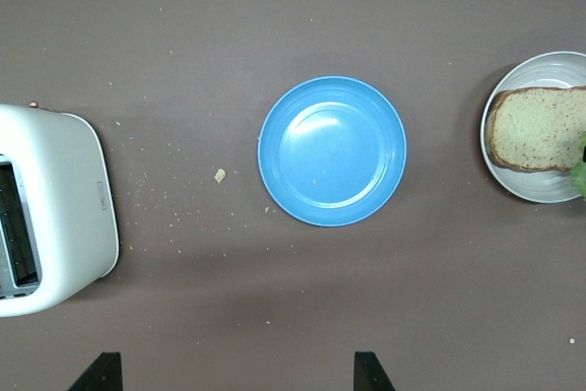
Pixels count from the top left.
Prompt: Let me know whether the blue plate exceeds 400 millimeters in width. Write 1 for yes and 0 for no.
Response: 0

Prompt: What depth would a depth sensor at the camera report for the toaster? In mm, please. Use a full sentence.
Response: From the look of it, the toaster is 394 millimeters from the camera.

